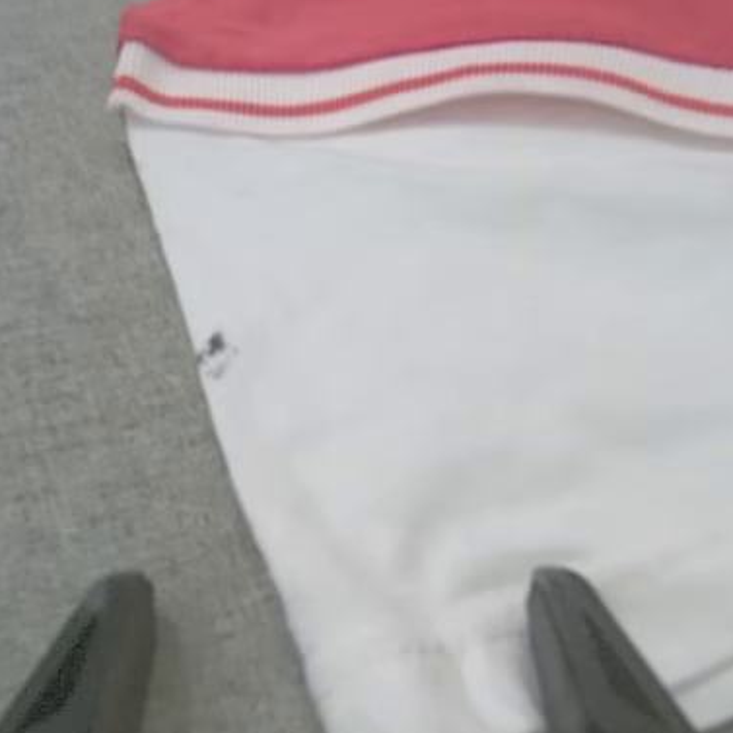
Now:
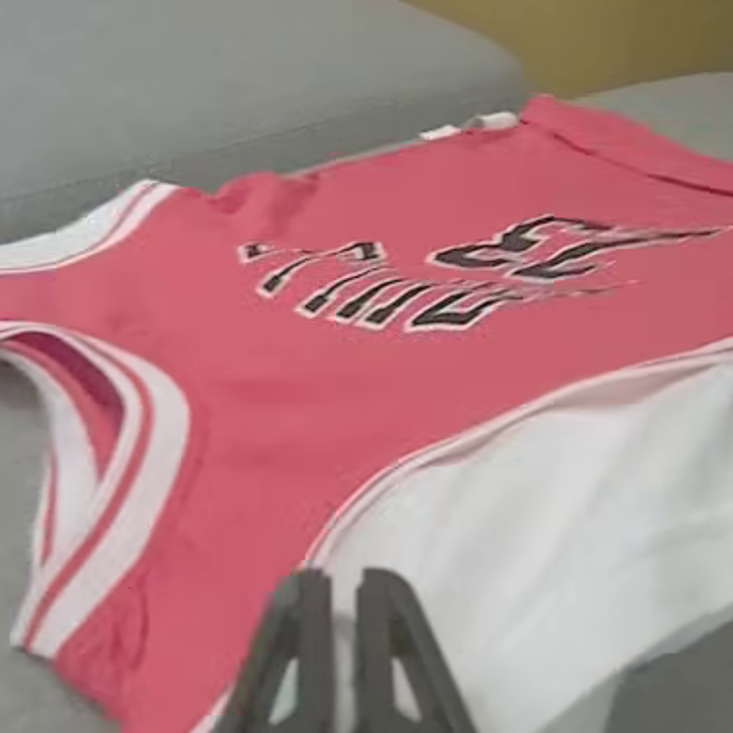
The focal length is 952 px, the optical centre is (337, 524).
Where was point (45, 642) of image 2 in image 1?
moved
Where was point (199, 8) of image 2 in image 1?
out of view
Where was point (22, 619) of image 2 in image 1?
moved
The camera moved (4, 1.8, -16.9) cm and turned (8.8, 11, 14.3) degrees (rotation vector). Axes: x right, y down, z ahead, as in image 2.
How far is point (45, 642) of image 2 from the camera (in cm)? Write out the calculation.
In image 1: it moved, so can't triangulate
Estimated depth ≈ 24.0 cm
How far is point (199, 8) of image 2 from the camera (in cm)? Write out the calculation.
In image 1: out of view, so can't triangulate
Estimated depth ≈ 73.9 cm
